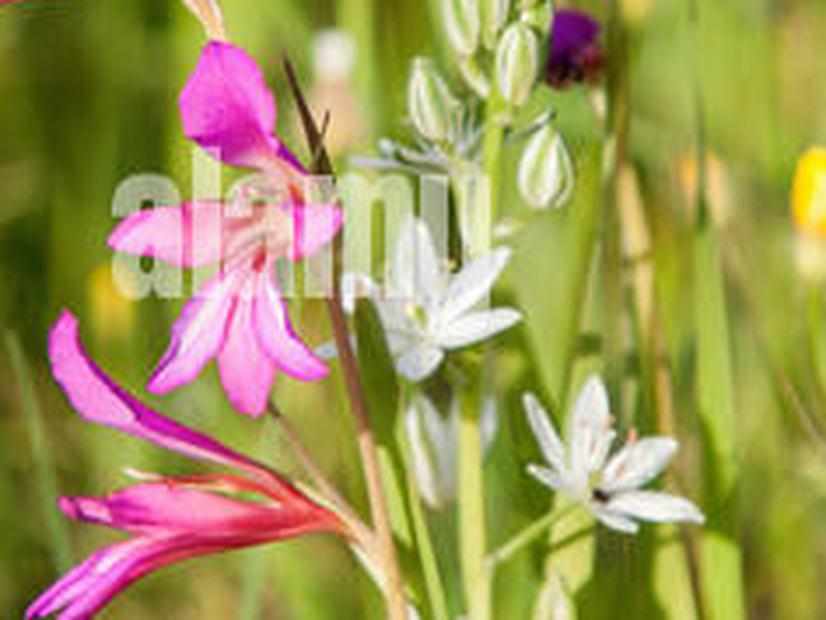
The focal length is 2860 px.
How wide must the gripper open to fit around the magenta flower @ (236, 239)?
The width across the magenta flower @ (236, 239) works out to 2.4 cm.

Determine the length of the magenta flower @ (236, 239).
Measured along its longest side, the magenta flower @ (236, 239) is about 3.9 cm.

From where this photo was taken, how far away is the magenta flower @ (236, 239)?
The magenta flower @ (236, 239) has a depth from the camera of 31.2 cm.

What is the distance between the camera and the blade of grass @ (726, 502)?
The blade of grass @ (726, 502) lies at roughly 35.7 cm from the camera.

